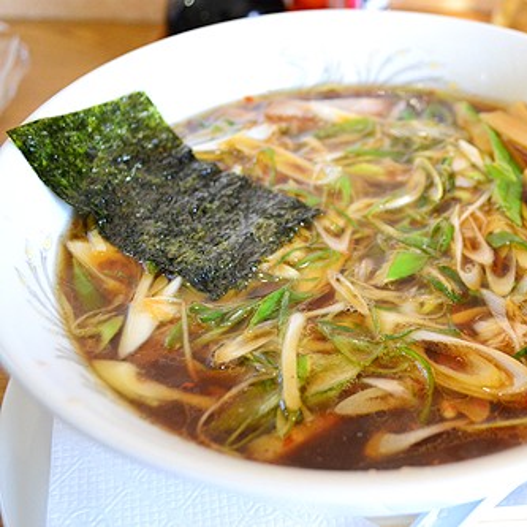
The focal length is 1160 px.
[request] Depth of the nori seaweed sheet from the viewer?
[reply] Depth: 0.345 meters.
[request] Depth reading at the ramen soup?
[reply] Close to 0.321 meters.
